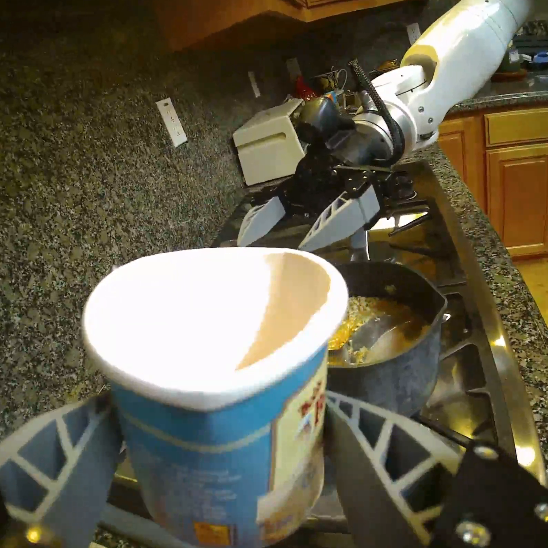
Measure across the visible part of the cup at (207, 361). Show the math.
Real size ≈ 10.6 cm
Endpoints: (183, 540), (223, 248)
Size in the image = √((223 - 183)² + (540 - 248)²) = 295 px
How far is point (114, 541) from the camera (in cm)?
31.9
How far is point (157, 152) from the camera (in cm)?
73.1
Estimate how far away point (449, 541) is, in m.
0.047
